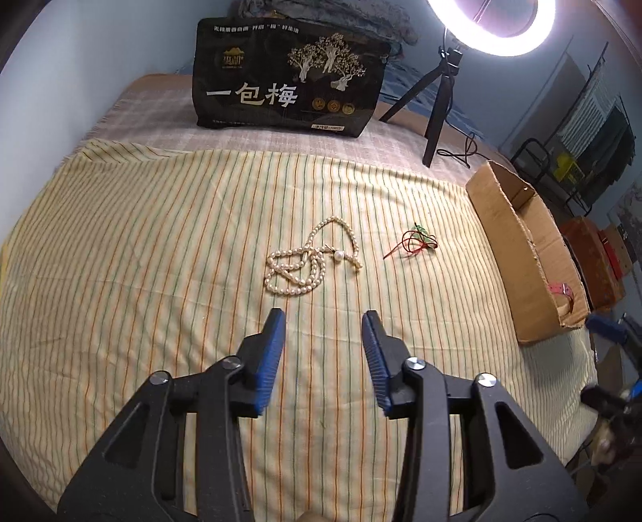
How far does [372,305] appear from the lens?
7.50 inches

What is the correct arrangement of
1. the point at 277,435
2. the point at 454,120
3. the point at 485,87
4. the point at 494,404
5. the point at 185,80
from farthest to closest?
1. the point at 485,87
2. the point at 454,120
3. the point at 185,80
4. the point at 277,435
5. the point at 494,404

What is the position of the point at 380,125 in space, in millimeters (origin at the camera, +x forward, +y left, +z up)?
(378, -101, 220)

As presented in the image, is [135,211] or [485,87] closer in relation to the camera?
[135,211]

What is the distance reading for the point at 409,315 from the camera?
7.64 inches

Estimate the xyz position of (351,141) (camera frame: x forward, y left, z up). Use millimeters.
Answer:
(322, -43, 158)

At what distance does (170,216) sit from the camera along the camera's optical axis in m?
0.18

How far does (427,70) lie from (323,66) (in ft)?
5.12

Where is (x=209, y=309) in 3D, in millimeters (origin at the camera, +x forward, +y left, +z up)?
(154, 77, -38)

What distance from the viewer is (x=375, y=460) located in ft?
0.41

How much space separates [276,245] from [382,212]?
0.12 metres

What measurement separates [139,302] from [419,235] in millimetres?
262

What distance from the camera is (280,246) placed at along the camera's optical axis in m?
0.20

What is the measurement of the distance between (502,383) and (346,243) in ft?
0.72

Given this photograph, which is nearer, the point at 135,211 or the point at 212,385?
the point at 212,385

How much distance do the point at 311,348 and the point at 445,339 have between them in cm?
11.9

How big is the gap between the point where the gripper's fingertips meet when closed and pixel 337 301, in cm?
5.5

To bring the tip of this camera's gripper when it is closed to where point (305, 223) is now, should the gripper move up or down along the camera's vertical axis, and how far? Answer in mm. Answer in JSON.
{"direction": "up", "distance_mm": 61}

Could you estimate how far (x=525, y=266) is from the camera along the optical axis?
208 millimetres

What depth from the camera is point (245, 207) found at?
20.8 cm

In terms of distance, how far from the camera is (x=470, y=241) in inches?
10.60

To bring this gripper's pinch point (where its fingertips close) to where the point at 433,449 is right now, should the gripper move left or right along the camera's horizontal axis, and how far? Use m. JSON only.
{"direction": "right", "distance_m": 0.026}

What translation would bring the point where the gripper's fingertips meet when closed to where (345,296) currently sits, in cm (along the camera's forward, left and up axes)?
(5.8, -1.9, 0.2)

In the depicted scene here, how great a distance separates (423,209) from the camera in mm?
270

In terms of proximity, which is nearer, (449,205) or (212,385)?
(212,385)

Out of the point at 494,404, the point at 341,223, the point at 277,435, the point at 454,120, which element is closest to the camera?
the point at 494,404

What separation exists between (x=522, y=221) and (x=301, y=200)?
0.41 meters
